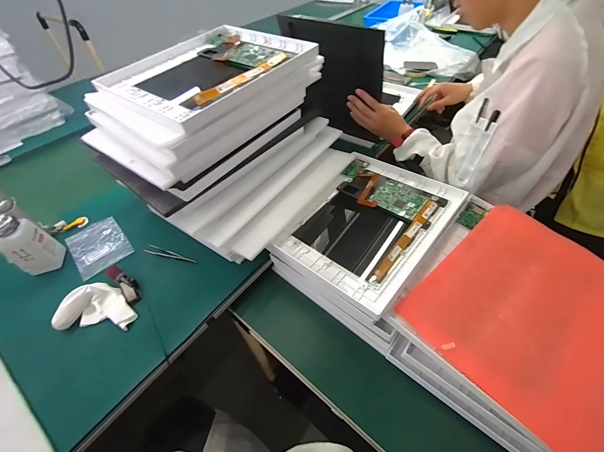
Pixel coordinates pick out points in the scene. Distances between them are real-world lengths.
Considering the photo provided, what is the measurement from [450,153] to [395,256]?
32.4 cm

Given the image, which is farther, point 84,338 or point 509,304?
point 84,338

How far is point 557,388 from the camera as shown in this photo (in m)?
0.338

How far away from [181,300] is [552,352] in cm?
54.7

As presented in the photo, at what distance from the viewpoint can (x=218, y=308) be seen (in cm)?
48.3

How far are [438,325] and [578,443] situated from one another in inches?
6.91

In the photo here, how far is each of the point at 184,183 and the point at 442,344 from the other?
1.439ft

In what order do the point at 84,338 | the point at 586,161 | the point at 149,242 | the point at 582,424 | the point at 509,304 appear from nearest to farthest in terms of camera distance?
the point at 582,424, the point at 509,304, the point at 84,338, the point at 149,242, the point at 586,161

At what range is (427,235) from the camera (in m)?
0.463

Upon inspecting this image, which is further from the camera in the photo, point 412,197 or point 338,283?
point 412,197

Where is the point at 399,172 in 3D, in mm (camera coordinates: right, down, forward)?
(206, -114, 594)

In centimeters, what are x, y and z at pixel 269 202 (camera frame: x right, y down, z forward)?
(-5.9, -4.4, 51.6)

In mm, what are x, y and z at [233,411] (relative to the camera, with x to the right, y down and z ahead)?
(-203, 547, 837)

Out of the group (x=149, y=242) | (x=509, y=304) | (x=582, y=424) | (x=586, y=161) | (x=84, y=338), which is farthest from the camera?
(x=586, y=161)

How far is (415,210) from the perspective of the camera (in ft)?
1.640

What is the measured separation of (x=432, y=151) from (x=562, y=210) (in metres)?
0.441

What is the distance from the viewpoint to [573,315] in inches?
14.99

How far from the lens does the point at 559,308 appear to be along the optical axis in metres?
0.389

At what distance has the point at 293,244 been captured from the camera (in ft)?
1.616

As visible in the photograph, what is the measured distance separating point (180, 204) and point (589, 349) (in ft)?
1.929

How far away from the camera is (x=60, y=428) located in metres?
0.388

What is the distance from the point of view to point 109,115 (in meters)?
0.473
